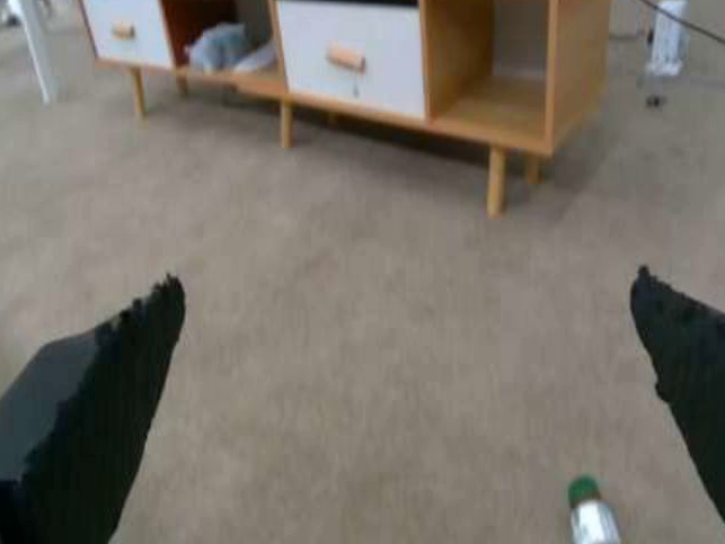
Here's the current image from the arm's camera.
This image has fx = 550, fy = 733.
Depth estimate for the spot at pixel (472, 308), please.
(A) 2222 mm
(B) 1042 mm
B
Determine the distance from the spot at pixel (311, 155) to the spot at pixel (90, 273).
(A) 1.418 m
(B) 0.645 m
B
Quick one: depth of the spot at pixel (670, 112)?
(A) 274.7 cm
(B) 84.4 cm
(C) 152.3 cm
C
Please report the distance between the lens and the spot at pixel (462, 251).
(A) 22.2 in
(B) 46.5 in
B
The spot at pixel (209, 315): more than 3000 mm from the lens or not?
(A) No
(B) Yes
A
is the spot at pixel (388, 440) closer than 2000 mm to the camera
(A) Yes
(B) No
A
